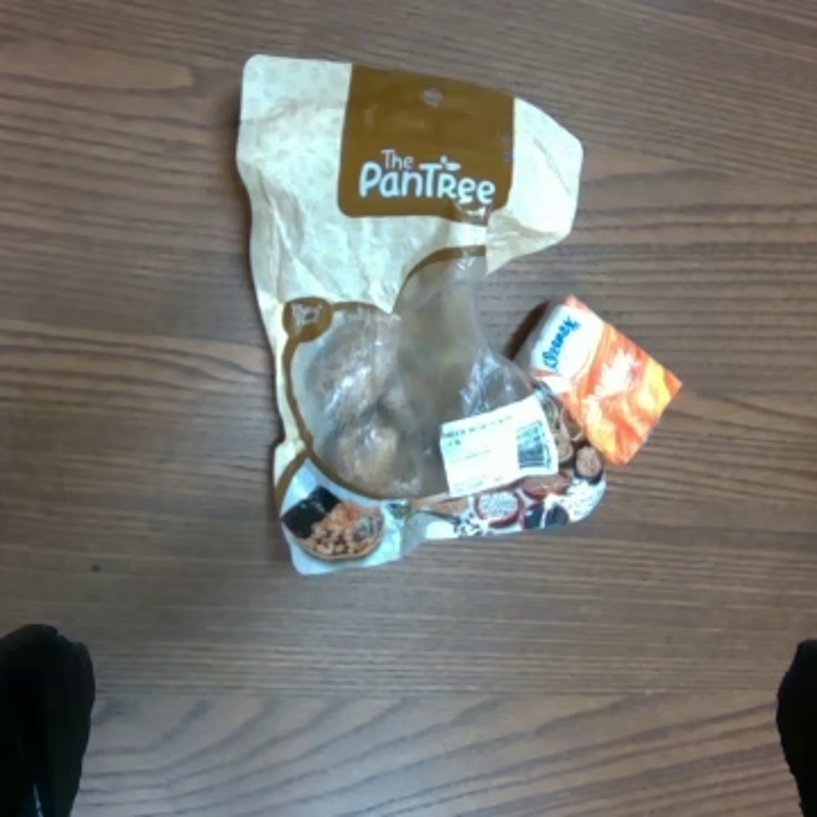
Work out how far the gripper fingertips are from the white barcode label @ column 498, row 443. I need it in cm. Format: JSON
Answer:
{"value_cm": 22}
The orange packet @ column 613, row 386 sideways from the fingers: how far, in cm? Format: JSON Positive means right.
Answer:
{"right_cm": 9}
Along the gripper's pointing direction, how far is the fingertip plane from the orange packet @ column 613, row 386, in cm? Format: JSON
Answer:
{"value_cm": 25}
